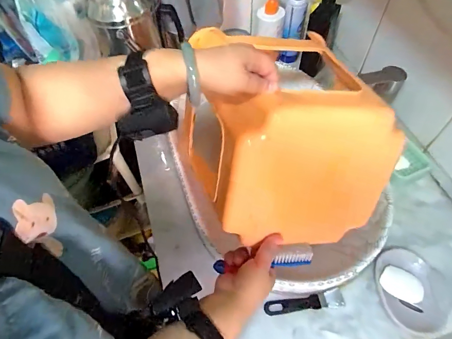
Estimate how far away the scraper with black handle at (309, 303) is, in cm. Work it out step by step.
Edges: (264, 311), (343, 296)
Actual size ≈ 14.1 cm
Apparent size = sqrt((343 - 264)^2 + (311 - 296)^2) = 80 px
Focal length ≈ 320 px
Distance from the camera = focal length * actual size / apparent size = 320 * 14.1 / 80 = 56.4 cm
